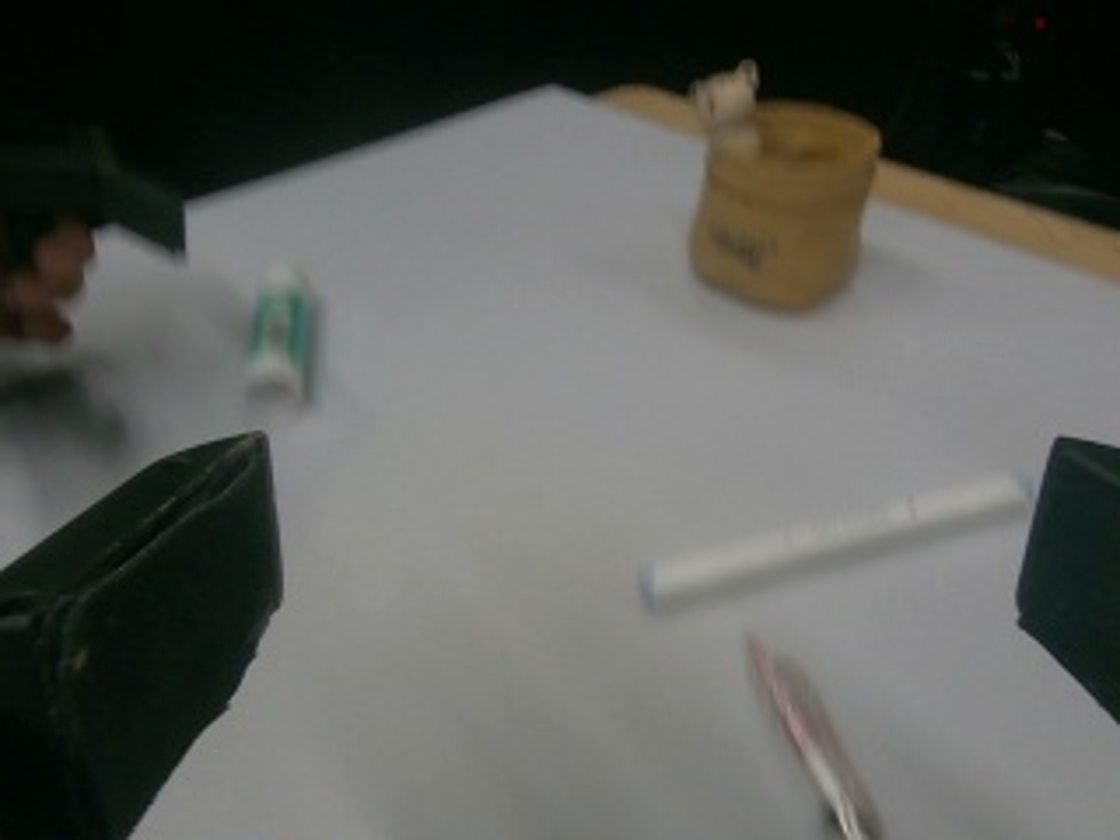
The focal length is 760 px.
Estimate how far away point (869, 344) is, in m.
0.355
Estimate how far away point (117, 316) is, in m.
0.408
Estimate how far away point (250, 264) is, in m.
0.447
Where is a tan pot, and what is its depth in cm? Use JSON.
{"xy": [775, 236], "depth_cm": 35.0}
